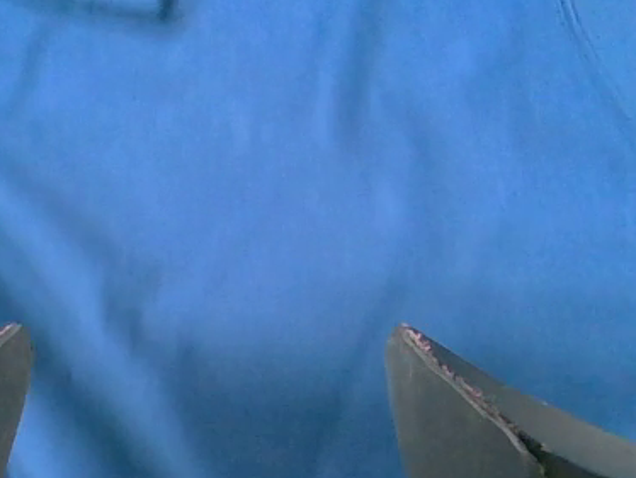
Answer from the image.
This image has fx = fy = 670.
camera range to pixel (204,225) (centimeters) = 24.9
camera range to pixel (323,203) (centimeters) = 24.4
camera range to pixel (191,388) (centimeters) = 25.1
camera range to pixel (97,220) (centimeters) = 25.4
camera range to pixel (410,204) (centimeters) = 24.1
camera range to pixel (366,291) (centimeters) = 24.3
